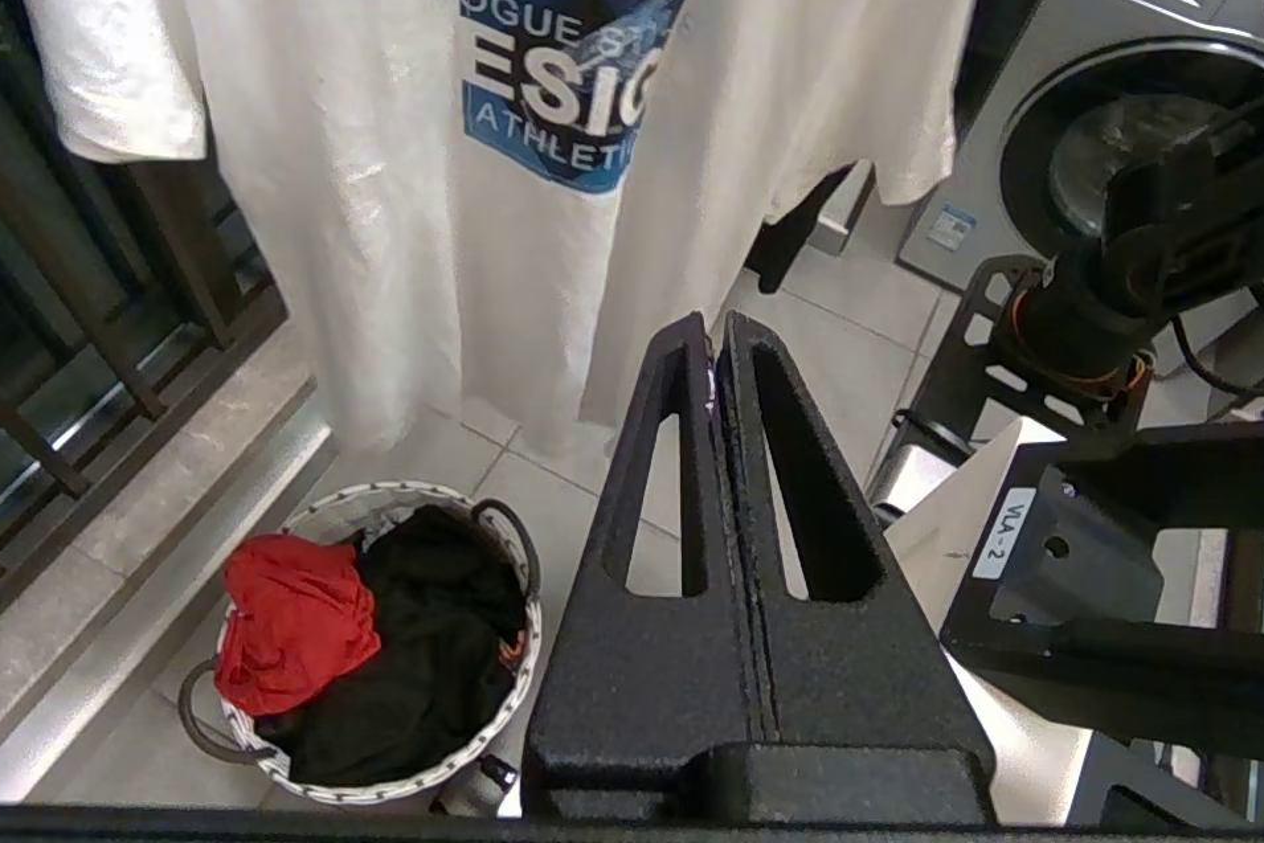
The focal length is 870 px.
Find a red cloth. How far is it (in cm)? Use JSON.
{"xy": [302, 622], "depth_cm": 95.3}
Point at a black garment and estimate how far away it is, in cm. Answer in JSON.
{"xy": [403, 708], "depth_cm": 96.1}
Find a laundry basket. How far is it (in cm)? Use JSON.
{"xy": [367, 507], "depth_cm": 108.5}
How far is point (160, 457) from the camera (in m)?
1.178
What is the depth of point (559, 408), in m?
0.784
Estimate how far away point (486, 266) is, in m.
0.656
